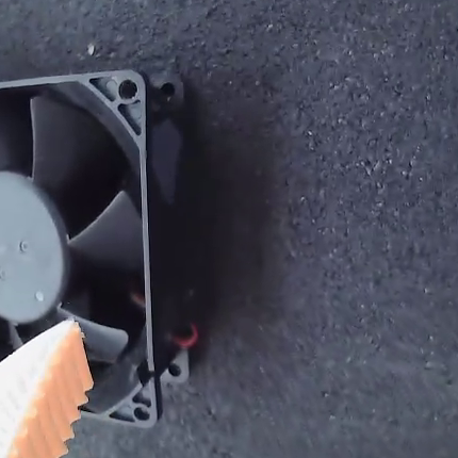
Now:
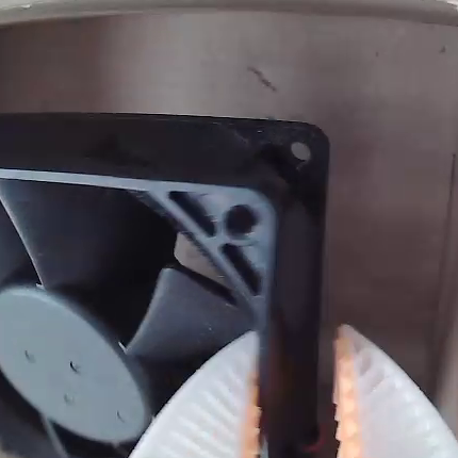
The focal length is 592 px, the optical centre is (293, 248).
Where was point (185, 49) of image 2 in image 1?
out of view
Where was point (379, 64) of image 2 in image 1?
out of view
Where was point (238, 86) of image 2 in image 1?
out of view
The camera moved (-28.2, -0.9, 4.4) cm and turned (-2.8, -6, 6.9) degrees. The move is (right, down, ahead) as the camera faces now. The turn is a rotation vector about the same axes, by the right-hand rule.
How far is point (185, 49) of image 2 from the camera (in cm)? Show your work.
In image 1: out of view, so can't triangulate
Depth ≈ 17.1 cm
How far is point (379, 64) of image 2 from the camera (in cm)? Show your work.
In image 1: out of view, so can't triangulate
Depth ≈ 16.1 cm
